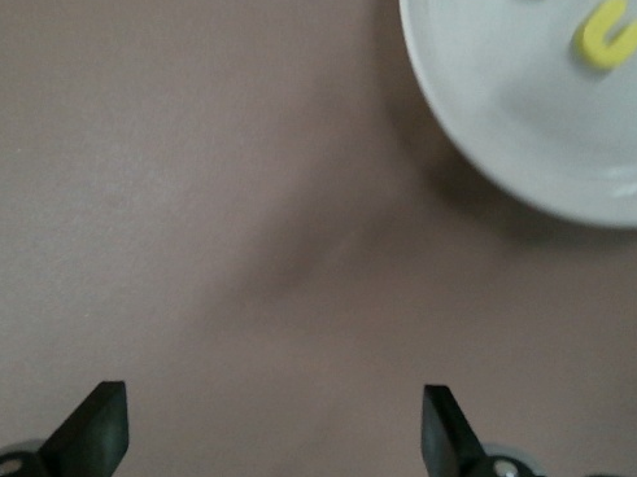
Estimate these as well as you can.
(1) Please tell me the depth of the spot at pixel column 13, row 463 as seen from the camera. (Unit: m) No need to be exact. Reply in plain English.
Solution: The distance from the camera to the spot at pixel column 13, row 463 is 0.11 m.
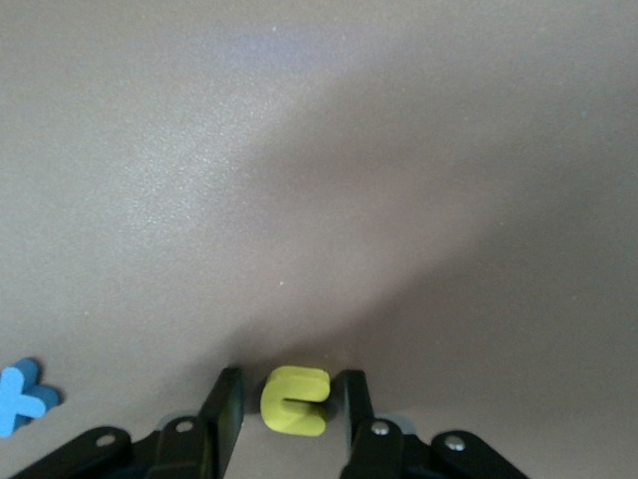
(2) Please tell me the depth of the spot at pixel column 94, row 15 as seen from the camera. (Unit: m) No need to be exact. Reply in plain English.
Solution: The distance from the camera to the spot at pixel column 94, row 15 is 0.14 m.
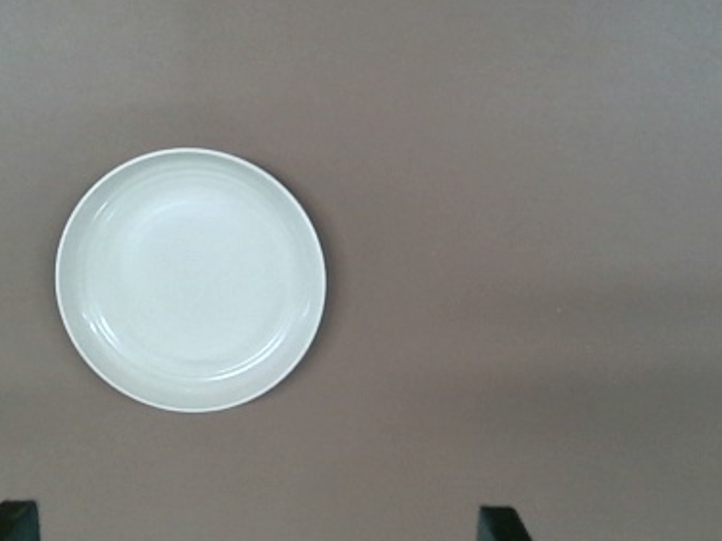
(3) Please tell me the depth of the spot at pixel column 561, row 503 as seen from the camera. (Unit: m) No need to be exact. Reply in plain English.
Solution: The distance from the camera to the spot at pixel column 561, row 503 is 0.61 m.
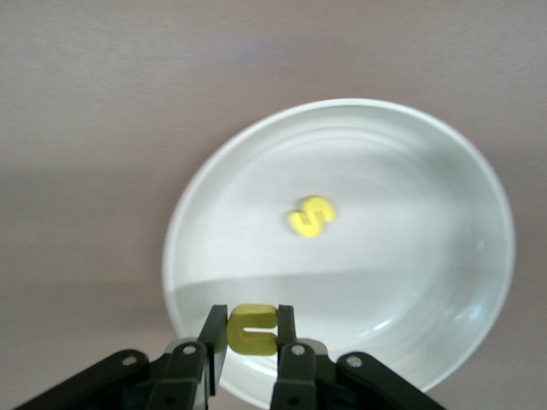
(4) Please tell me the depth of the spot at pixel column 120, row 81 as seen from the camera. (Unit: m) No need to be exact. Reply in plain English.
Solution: The distance from the camera to the spot at pixel column 120, row 81 is 0.18 m.
